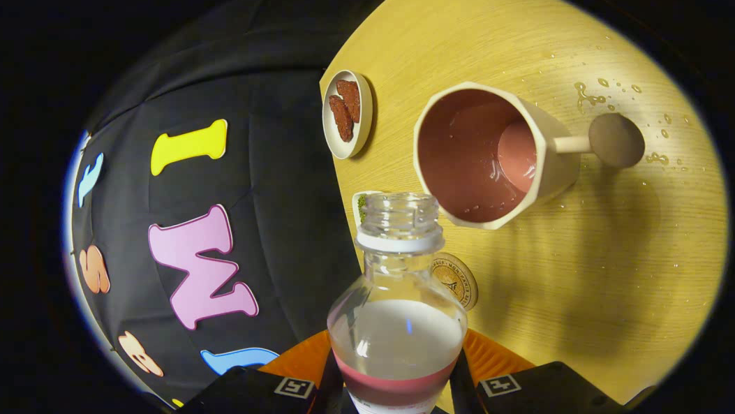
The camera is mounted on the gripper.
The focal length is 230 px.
the surface at (466, 260) distance from the surface at (515, 364): 19.4cm
the surface at (478, 103) distance from the surface at (346, 368): 18.4cm
the surface at (287, 135) distance from the surface at (410, 396): 74.6cm
